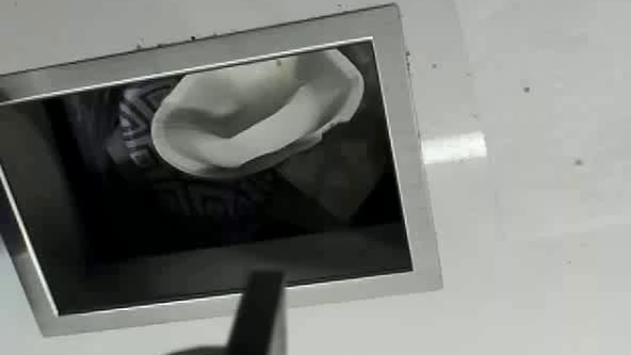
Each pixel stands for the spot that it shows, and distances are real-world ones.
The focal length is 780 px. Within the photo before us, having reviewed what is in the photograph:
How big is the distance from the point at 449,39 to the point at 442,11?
0.055 ft

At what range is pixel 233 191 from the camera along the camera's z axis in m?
0.610

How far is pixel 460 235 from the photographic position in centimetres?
49.6

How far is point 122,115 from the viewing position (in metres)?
0.582

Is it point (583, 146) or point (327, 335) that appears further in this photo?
point (327, 335)

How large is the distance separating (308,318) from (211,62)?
18.7 centimetres

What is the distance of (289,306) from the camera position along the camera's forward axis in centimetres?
53.4

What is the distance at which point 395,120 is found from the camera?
47.3cm

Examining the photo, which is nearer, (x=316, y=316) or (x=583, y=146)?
(x=583, y=146)

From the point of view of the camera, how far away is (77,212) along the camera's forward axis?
605mm

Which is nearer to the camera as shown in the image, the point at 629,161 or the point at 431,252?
the point at 629,161

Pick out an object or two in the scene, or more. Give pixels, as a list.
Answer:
- white bowl (261, 114)

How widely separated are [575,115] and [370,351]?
8.35 inches

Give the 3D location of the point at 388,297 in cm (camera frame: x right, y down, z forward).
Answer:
(4.9, 8.1, 52.2)

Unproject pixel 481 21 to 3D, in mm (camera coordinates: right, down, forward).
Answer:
(94, -88, 443)

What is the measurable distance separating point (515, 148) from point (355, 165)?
13.4cm

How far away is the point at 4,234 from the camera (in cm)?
53.9

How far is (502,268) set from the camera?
1.643 ft
